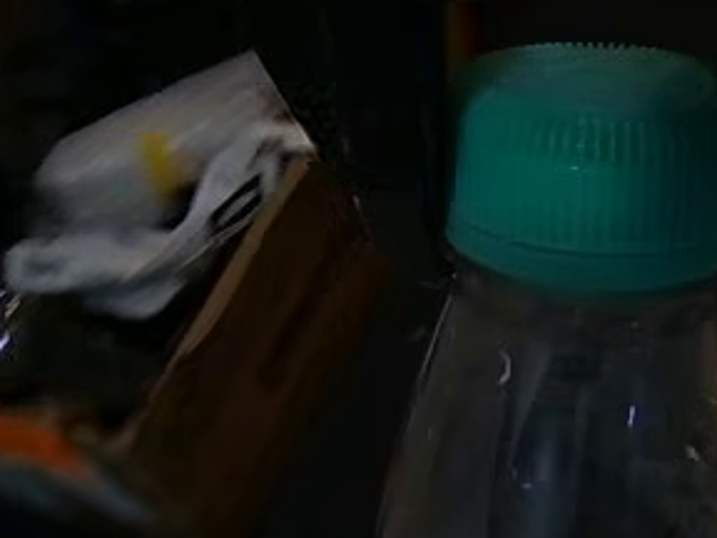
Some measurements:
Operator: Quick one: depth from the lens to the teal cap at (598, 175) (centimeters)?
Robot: approximately 7.7 cm
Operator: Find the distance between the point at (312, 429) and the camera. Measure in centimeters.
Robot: approximately 66.5 cm
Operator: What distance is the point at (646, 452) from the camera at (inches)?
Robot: approximately 3.6 in
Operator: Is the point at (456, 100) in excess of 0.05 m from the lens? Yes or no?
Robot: yes
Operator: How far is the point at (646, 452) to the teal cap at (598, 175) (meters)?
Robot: approximately 0.030 m
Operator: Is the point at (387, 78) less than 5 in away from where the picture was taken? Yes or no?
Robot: yes
